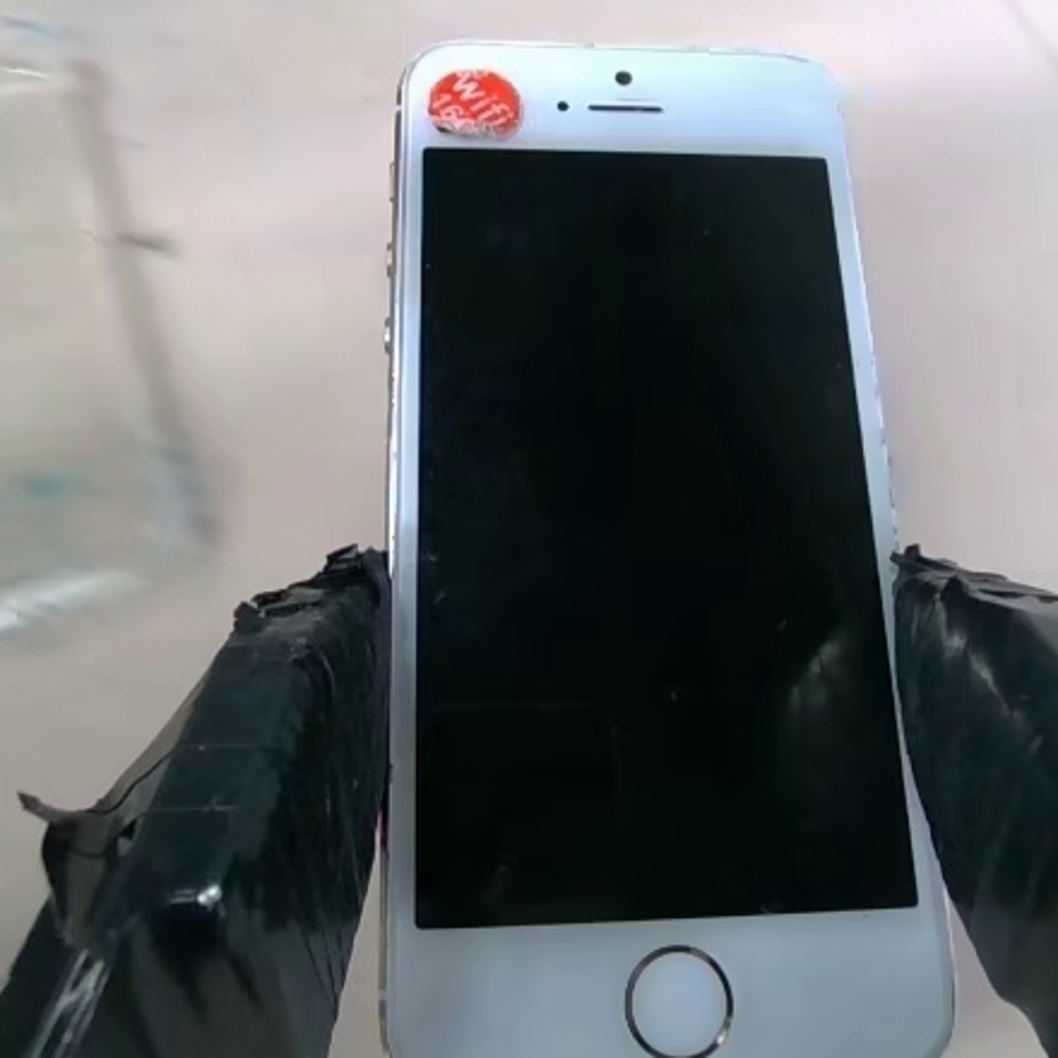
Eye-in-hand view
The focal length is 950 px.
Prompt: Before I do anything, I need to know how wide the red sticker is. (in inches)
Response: 0.4 inches

